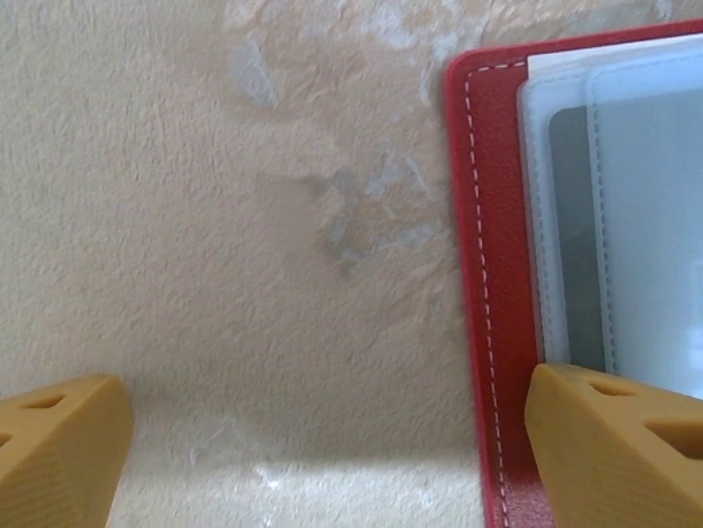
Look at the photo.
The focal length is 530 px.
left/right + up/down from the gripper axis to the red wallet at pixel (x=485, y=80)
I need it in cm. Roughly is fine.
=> right by 3 cm / up by 5 cm
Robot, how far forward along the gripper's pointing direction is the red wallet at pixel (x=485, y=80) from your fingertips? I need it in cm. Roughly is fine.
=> 2 cm
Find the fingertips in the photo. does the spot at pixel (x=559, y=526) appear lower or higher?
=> lower
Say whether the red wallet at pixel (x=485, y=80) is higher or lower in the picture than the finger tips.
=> higher
